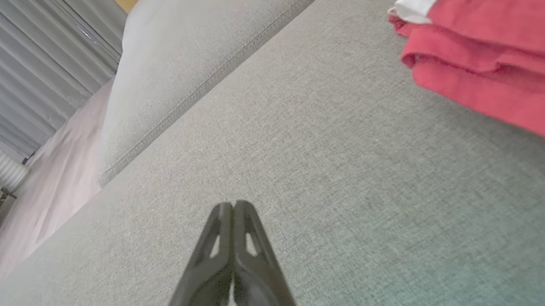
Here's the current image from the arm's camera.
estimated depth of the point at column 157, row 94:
60 cm
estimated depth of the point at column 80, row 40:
325 cm
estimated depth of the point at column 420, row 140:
17 cm
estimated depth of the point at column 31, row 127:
343 cm
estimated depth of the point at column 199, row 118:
35 cm
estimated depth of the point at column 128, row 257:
24 cm
